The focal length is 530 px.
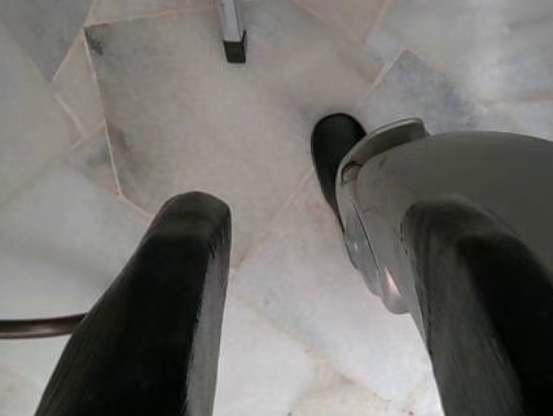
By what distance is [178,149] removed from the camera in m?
0.635

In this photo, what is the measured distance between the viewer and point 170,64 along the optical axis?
618 mm

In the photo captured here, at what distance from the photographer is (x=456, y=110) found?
0.604m

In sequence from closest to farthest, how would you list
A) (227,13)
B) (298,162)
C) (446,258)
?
(446,258), (227,13), (298,162)

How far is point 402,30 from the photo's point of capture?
0.593 metres

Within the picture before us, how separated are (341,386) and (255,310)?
143 millimetres

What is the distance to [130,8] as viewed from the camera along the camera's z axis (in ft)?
1.999

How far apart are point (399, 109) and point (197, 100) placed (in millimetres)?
237

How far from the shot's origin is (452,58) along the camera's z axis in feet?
1.950

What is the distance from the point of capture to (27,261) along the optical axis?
2.215ft

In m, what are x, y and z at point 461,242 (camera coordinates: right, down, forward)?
(0.027, 0.005, 0.078)

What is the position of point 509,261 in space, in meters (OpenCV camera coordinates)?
(0.032, 0.007, 0.073)

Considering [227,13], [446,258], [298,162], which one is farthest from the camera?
[298,162]

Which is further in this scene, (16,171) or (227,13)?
(16,171)

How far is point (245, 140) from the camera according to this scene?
627 millimetres

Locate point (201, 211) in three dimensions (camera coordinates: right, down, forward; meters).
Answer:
(-0.013, 0.001, 0.090)

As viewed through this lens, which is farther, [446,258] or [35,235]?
[35,235]

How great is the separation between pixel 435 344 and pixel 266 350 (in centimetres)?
59.5

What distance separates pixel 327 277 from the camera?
2.116 feet

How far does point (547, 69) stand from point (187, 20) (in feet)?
1.365

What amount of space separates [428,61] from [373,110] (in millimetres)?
83

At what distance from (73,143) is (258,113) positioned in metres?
0.229
